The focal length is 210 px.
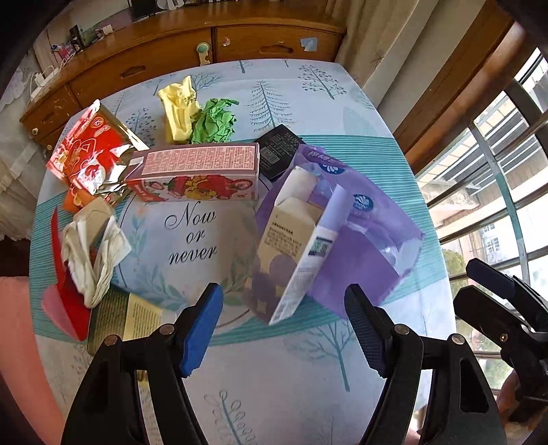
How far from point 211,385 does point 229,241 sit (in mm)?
153

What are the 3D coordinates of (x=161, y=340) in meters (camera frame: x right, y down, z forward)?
(-0.049, 0.042, 0.066)

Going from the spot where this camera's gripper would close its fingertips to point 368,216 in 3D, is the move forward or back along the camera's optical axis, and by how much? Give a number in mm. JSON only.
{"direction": "forward", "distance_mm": 32}

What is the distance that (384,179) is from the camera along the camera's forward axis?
0.845 feet

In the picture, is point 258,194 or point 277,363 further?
point 258,194

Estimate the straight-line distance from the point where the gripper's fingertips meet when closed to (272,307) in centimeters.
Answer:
3.0

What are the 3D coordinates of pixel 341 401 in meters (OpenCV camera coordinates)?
(0.064, 0.182, 0.171)

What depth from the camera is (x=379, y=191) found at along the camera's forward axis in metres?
0.159

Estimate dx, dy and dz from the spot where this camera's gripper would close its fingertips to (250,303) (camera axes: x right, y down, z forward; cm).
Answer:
(-2.6, 2.1, 3.3)

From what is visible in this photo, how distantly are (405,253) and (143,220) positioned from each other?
10.41 inches

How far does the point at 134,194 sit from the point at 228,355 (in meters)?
0.215

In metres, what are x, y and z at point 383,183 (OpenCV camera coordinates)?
(0.135, -0.069, 0.255)

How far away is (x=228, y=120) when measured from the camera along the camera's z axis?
20.5cm

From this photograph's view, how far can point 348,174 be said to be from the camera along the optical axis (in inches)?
5.74

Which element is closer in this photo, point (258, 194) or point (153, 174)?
point (153, 174)

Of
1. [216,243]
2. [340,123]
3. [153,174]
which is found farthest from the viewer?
[340,123]

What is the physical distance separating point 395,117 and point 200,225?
1.943 feet

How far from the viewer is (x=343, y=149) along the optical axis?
0.262m

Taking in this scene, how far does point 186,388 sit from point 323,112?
0.403 meters

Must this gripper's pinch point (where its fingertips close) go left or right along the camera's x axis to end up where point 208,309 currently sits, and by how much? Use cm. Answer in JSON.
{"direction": "left", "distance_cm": 3.6}

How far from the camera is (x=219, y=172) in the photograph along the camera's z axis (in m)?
0.173

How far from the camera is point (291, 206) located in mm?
148

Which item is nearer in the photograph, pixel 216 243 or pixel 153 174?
pixel 153 174

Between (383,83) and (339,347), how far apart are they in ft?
1.980

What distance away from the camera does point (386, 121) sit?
1.697ft

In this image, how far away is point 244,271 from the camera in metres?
0.201

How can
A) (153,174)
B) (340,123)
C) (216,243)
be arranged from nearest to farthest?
(153,174)
(216,243)
(340,123)
